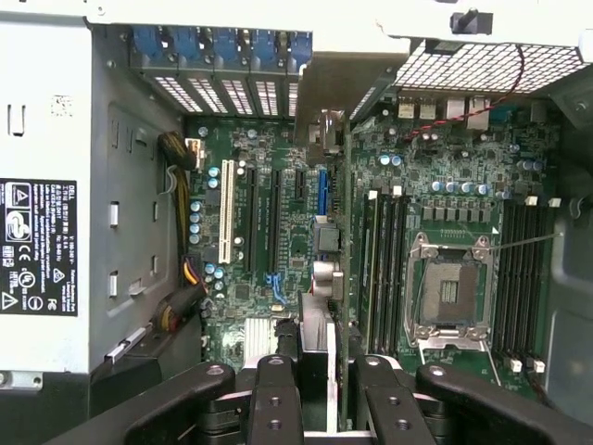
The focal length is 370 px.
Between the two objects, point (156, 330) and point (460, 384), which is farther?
point (156, 330)

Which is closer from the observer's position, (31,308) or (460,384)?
(460,384)

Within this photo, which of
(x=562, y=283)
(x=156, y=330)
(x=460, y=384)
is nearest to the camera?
(x=460, y=384)

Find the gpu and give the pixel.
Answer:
(321, 314)

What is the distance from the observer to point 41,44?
16.5 centimetres

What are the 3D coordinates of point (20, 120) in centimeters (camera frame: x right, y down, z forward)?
(-12.7, -4.9, 16.7)

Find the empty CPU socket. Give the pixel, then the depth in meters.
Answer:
(451,291), 0.322 meters

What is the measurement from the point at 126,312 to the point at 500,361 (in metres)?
0.304

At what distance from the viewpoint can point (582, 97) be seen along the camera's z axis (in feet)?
0.805

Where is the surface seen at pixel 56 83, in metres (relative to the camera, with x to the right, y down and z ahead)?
(-0.110, -0.066, 0.166)

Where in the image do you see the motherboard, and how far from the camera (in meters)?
[435, 167], 0.317 meters

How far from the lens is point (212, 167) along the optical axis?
311 mm

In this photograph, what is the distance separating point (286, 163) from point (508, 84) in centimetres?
17.6

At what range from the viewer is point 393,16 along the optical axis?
163mm

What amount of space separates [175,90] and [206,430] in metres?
0.211

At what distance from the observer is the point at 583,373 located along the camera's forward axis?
0.939 ft

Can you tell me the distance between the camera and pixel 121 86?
0.196m

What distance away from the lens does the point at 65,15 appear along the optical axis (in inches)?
6.38

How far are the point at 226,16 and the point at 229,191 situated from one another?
0.157m

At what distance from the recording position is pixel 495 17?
0.164m
